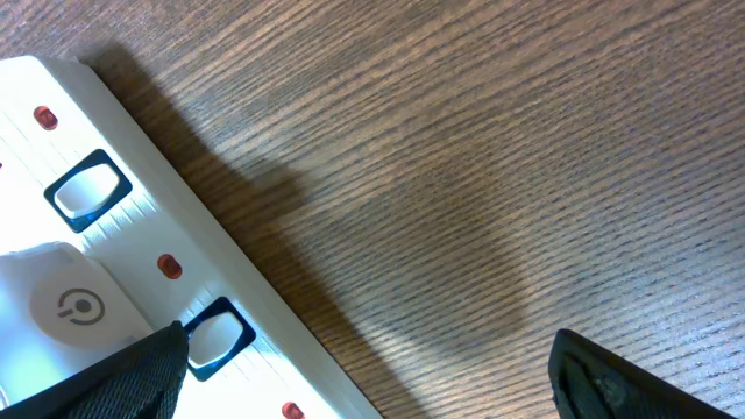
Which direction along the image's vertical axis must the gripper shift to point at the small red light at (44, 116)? Go up to aim at the small red light at (44, 116).
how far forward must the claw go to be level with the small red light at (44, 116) That'd be 0.036 metres.
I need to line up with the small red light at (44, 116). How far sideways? I'd say 0.093 metres left.
